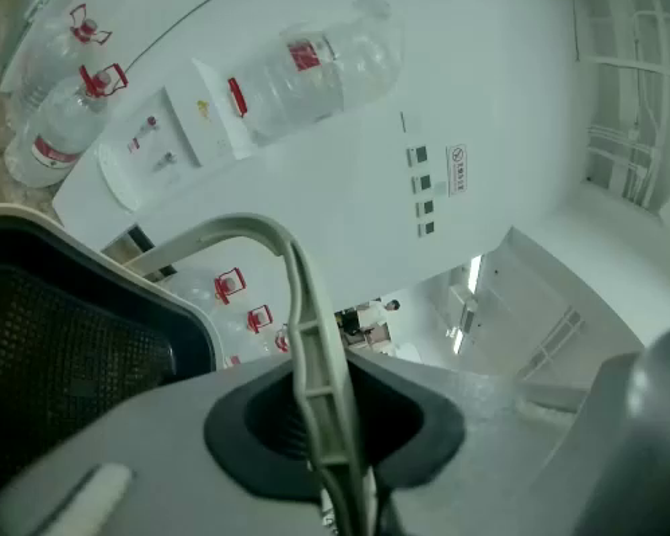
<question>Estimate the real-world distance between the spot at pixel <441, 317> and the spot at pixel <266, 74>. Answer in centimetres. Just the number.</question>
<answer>489.2</answer>
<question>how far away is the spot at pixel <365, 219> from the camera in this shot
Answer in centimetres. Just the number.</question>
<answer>87.6</answer>
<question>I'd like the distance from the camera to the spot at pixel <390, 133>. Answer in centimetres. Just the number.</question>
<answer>65.5</answer>
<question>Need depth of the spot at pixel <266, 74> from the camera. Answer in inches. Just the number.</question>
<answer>12.6</answer>
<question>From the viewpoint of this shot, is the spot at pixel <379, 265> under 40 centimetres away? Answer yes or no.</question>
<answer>No</answer>
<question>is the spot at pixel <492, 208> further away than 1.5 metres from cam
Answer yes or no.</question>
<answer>No</answer>
